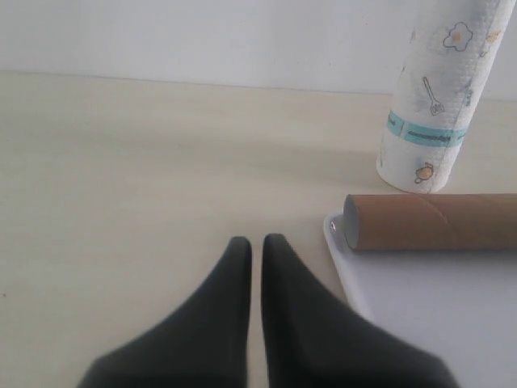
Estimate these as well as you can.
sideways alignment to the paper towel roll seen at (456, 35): 17.7 cm to the right.
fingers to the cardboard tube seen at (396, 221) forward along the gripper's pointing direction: 18.2 cm.
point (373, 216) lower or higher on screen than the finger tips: Higher.
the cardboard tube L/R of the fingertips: Right.
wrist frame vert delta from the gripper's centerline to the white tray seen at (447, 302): 13.0 cm down.
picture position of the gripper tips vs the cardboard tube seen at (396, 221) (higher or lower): Lower.
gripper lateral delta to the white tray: 14.7 cm to the right.
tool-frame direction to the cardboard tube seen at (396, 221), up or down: Down.
